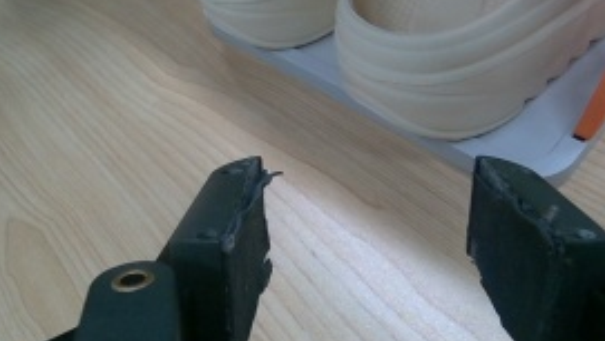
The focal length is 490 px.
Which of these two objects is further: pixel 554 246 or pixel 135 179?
pixel 135 179

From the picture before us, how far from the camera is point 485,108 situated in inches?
7.43

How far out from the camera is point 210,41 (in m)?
0.310

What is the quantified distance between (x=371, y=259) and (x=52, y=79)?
254 millimetres

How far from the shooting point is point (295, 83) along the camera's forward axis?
268mm

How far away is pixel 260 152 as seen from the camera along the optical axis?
0.245m

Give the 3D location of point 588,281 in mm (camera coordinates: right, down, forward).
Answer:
(43, 17, 70)

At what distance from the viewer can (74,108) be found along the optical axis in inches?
11.99

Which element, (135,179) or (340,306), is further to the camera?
(135,179)

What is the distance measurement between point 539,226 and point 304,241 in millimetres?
141

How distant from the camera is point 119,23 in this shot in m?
0.350

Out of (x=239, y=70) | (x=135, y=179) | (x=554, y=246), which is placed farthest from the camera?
(x=239, y=70)

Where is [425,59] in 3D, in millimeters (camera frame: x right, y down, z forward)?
(45, -40, 173)

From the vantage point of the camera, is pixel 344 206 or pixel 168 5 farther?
pixel 168 5

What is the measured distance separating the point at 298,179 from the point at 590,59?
145mm

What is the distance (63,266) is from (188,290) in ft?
0.623

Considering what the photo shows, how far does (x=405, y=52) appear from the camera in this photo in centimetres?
17.4

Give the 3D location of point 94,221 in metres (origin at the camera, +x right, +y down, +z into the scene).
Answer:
(-0.103, 0.025, 0.247)

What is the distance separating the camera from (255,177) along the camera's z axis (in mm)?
98

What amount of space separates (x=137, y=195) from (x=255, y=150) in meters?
0.064

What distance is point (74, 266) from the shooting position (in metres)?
0.234

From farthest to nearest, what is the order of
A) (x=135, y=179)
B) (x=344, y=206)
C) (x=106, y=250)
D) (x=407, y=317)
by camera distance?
(x=135, y=179), (x=106, y=250), (x=344, y=206), (x=407, y=317)

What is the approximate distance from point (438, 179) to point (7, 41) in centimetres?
33.8
